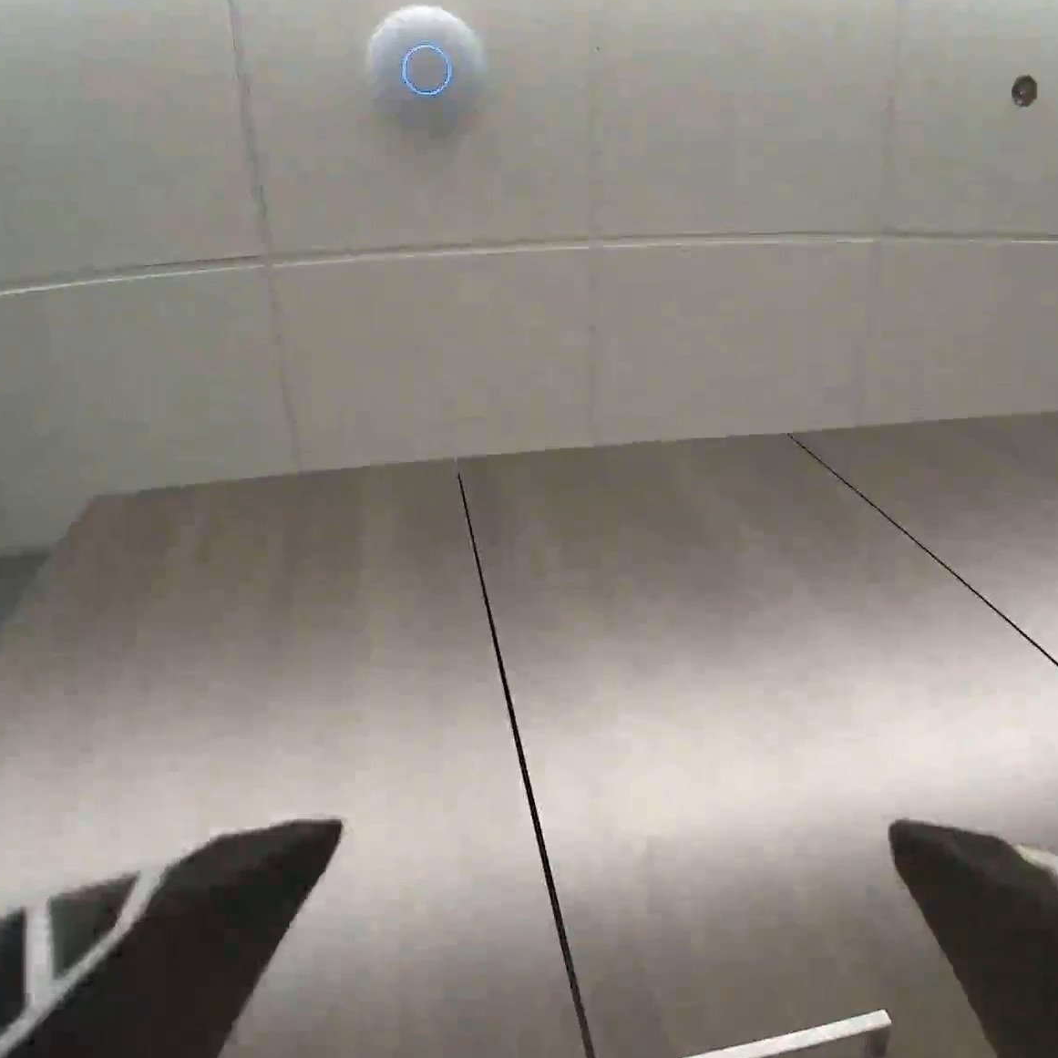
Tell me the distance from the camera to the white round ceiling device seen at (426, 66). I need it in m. 1.471 meters
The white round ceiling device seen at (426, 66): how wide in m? 0.211 meters
